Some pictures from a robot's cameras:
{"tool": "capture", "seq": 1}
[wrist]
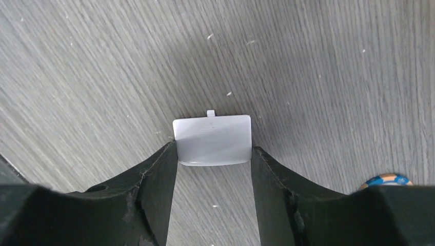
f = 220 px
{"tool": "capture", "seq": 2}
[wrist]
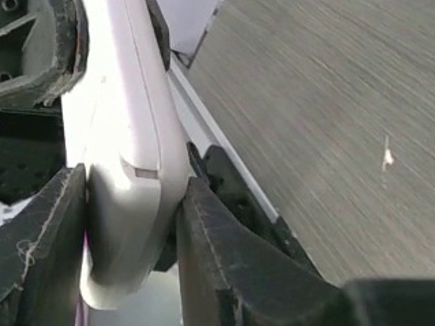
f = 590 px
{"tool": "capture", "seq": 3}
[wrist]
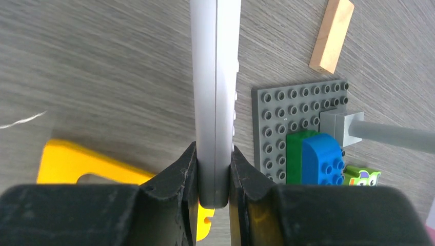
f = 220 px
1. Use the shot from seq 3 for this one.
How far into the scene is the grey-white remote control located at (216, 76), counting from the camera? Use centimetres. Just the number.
8.5
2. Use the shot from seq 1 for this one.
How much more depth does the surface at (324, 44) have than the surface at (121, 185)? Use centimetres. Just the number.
4.5
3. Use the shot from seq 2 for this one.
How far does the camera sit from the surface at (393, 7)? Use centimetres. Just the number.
43.8
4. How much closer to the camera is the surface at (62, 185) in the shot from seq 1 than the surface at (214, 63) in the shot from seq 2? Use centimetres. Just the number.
47.4
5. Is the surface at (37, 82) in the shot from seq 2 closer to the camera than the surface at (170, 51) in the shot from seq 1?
no
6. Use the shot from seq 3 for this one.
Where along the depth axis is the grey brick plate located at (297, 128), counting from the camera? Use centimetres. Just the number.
22.7
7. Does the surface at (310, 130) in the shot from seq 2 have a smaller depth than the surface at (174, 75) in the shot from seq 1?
no
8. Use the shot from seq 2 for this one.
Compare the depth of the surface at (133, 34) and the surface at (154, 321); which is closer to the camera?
surface at (133, 34)
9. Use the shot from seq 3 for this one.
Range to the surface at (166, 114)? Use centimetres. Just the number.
17.3
